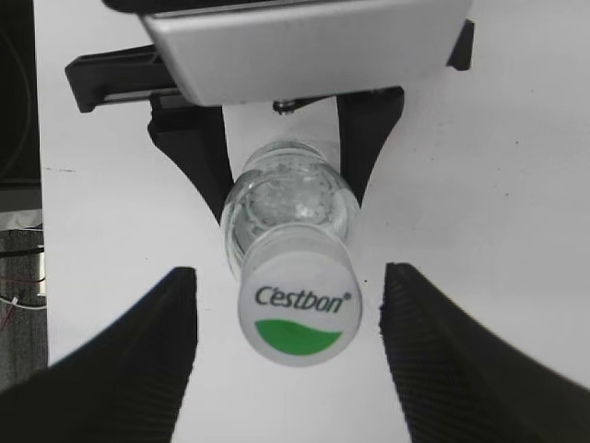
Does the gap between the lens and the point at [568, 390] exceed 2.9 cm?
yes
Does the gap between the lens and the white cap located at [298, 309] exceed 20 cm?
no
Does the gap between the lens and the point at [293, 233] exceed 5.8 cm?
yes
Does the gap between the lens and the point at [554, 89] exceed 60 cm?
no
